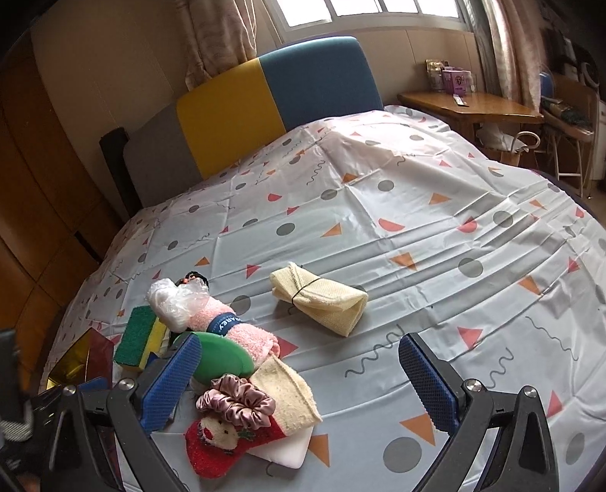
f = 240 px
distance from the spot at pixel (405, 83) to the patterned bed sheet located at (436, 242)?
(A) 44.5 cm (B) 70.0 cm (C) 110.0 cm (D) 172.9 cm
C
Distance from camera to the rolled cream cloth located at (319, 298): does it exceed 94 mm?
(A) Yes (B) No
A
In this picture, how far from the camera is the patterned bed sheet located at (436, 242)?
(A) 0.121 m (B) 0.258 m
B
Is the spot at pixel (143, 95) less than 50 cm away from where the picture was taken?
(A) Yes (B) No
B
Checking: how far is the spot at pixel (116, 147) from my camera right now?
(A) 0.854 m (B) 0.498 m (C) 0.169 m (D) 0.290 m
A
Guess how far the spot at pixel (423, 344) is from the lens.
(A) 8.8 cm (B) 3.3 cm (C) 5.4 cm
A
